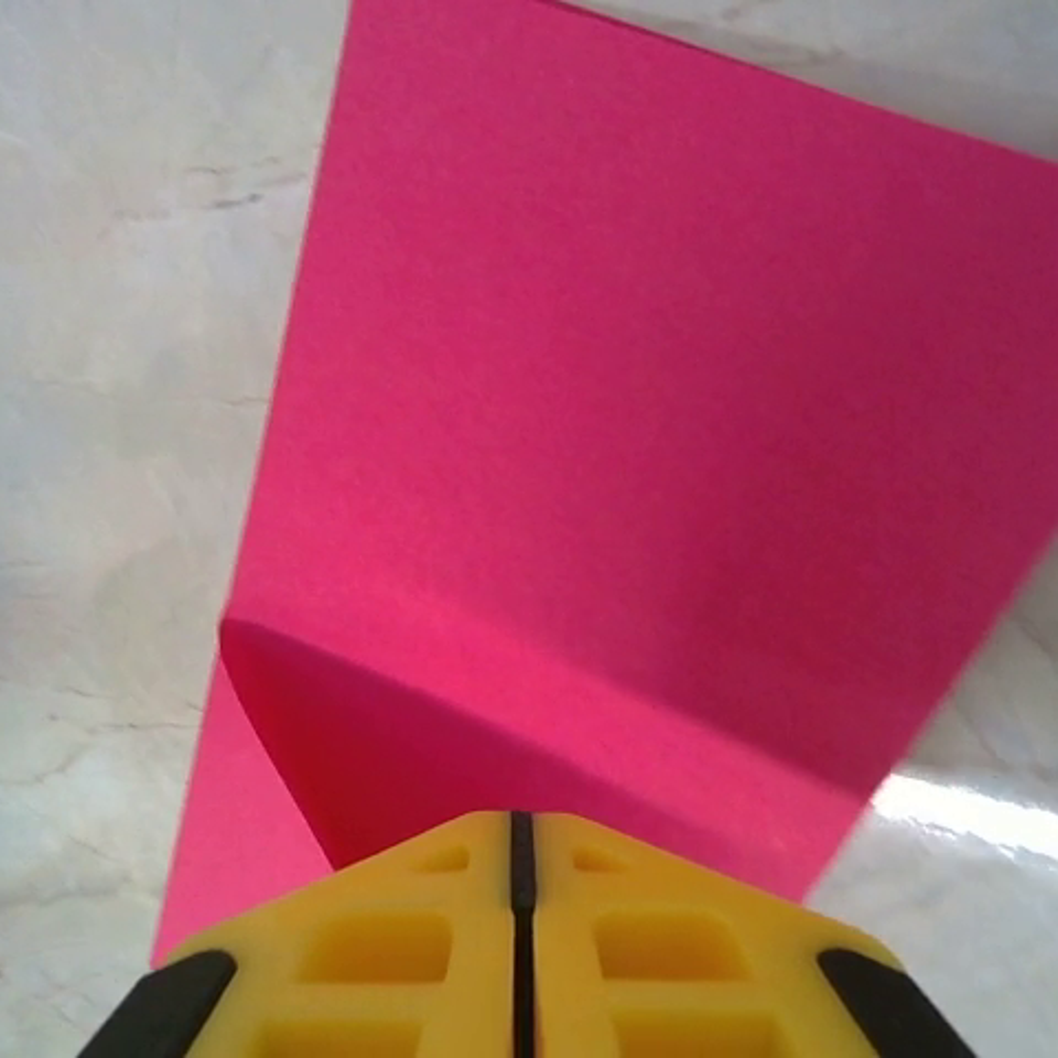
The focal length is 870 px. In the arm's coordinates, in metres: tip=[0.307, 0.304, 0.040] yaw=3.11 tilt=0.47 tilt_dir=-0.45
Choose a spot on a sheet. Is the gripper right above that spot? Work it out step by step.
Sheet: at (697, 397)
Spot straight below the gripper: (608, 740)
Error right in the image ≈ 0.011 m
Error up in the image ≈ 0.046 m
Image right, in the arm's axes = (cos(yaw), sin(yaw)) = (cos(3.11), sin(3.11)) = (-1.000, 0.032)
Image up, in the arm's axes = (-sin(yaw), cos(yaw)) = (-0.032, -1.000)
Move = error right * image right + error up * image up = 0.011 * (-1.000, 0.032) + 0.046 * (-0.032, -1.000) = (-0.012, -0.046) m
Target = tip + move = (0.307, 0.304) + (-0.012, -0.046) = (0.295, 0.258) m
Distance to move = sqrt((-0.012)^2 + (-0.046)^2) = 0.048 m
Lined up (within 0.02 m)? 0.048 >= 0.02, so no
